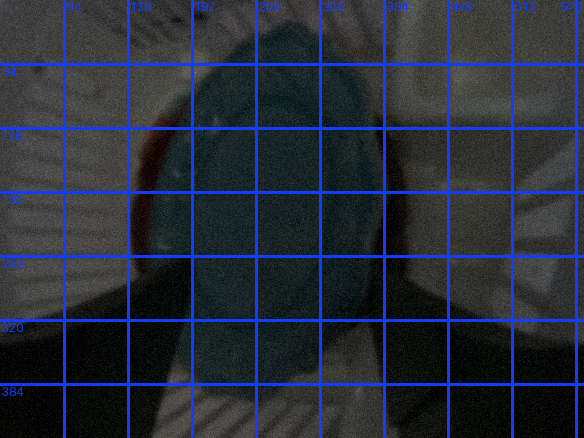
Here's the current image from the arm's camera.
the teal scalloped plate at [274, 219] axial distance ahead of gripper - 43 mm
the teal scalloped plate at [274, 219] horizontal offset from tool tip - 4 mm left
